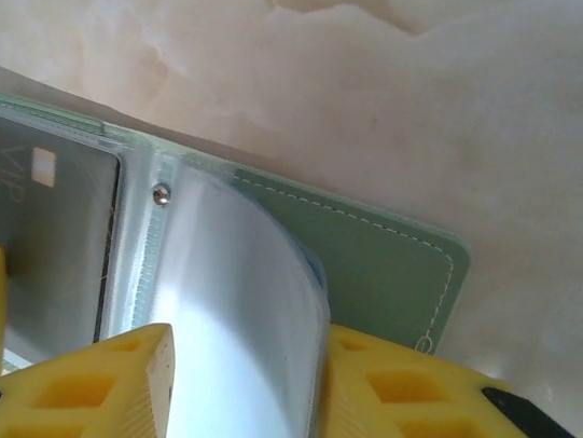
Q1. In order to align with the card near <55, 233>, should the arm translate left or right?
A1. Left.

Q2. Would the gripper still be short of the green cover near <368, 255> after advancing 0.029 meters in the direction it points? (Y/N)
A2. N.

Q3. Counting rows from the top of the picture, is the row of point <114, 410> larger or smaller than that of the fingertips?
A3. Larger.

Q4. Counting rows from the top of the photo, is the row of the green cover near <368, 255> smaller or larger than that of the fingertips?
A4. Smaller.

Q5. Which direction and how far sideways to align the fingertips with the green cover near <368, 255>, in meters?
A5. 0.031 meters to the right.

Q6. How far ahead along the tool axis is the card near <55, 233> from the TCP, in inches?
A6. 1.8 inches.

